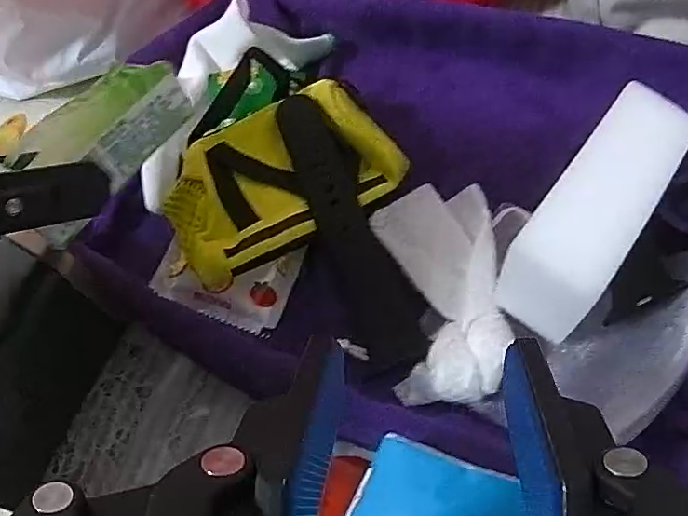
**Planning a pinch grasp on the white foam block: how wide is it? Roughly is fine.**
Maybe 0.03 m.

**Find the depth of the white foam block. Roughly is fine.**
Looks like 0.16 m.

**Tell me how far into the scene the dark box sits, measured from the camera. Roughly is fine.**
Its depth is about 0.18 m.

